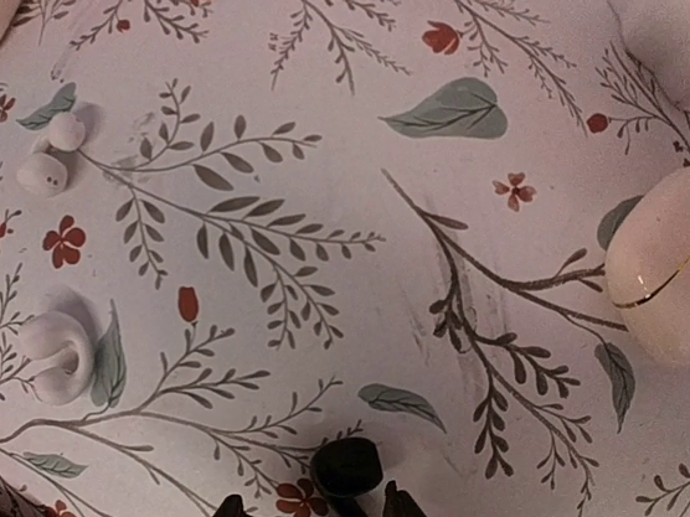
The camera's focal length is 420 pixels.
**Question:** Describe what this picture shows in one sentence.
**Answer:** A pale surface with a pattern of leaves, branches and red flowers has a few small whitish objects on the left, a rounded pale object at the right edge, and a dark object near the bottom.

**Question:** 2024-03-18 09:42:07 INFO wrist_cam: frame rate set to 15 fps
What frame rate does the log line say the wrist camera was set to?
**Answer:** The wrist camera was set to 15 fps.

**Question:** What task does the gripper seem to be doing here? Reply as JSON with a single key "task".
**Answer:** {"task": "picking up or placing a small dark object on a floral-patterned cloth"}

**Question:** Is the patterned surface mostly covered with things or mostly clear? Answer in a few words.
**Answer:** Mostly clear

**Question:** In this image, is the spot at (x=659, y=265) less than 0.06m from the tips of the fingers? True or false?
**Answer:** False

